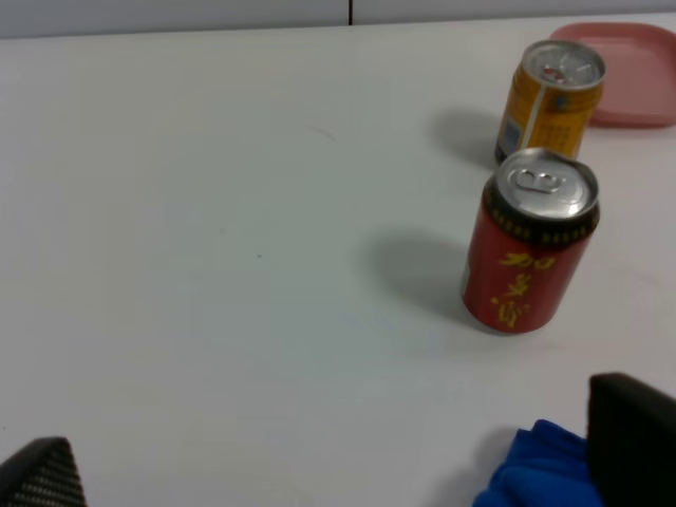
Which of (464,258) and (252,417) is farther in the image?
(464,258)

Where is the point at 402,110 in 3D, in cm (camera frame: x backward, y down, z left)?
(-61.0, -13.2, -6.3)

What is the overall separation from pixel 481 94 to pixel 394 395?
0.34 metres

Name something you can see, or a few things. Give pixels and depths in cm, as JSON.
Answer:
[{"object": "red can", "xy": [529, 240], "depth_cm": 36.7}]

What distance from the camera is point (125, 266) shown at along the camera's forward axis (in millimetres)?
487

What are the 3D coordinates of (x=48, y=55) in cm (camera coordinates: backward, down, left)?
(-67.9, -20.3, 30.2)

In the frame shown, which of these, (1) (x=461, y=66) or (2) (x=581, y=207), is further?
(1) (x=461, y=66)

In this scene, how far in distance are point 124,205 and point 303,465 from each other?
0.883ft

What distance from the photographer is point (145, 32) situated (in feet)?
2.38

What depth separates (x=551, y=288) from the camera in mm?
401

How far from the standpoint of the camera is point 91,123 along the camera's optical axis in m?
0.60

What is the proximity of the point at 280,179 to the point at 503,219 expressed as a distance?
0.23m

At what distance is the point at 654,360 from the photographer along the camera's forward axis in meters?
0.43

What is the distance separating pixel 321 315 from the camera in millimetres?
455

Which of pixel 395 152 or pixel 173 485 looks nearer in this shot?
pixel 173 485

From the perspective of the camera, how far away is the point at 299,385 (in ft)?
1.38

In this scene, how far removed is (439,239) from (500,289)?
0.326ft

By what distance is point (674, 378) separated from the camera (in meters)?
0.42
